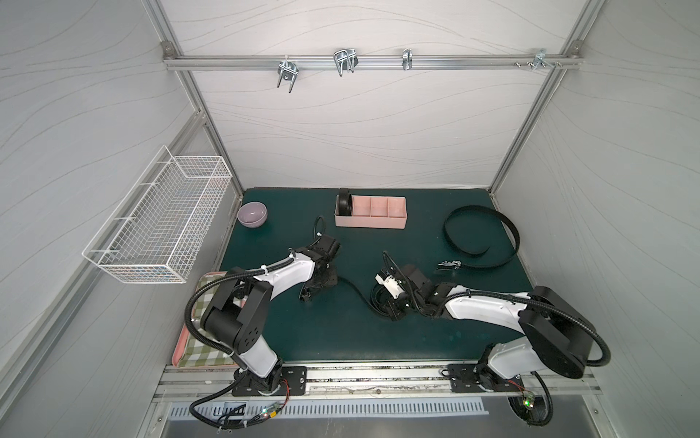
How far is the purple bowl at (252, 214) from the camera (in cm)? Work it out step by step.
Edges: (237, 214), (267, 214)
True size ≈ 12.3 cm
Apparent size = 267 - 237 = 30 px
Focal length ≈ 270 px
Depth = focal length · true size / apparent size = 270 · 12.3 / 30 = 110.7 cm
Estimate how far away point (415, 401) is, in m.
0.72
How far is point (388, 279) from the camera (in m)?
0.79
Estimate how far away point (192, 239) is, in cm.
63.0
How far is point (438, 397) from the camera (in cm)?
73.1
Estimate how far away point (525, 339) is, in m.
0.47
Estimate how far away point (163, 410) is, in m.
0.70
